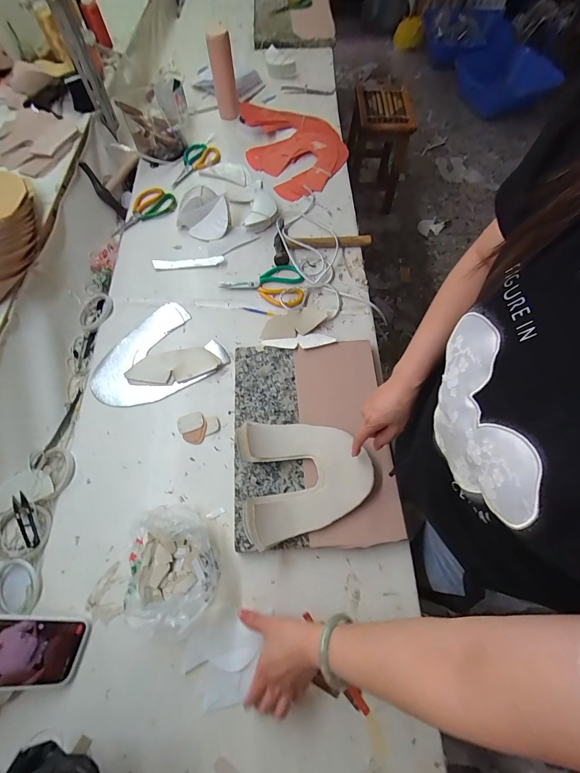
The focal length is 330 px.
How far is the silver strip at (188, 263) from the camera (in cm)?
79.4
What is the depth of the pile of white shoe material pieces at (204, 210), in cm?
82.3
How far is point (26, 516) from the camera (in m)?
0.568
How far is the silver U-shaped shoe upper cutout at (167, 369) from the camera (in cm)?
69.5
